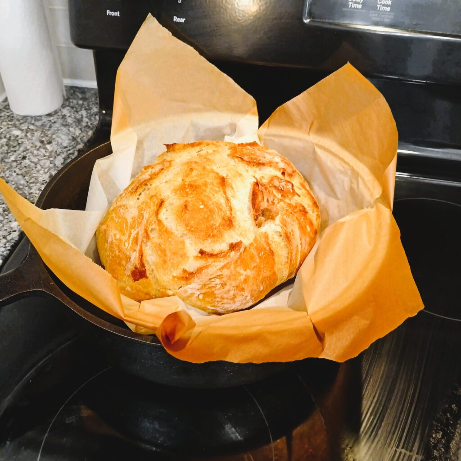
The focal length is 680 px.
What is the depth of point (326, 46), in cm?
64.1
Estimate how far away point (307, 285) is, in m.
0.54
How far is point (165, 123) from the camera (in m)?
0.67
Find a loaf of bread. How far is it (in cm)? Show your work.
Pixel: (210, 226)
Edge pixels: (98, 250), (315, 204)
Size in the image = sqrt((315 - 98)**2 + (250 - 204)**2) = 222 px
Real size ~ 19.0 cm
Distance from the camera = focal length * real size / size in the image = 680 * 19.0 / 222 = 58.2 cm
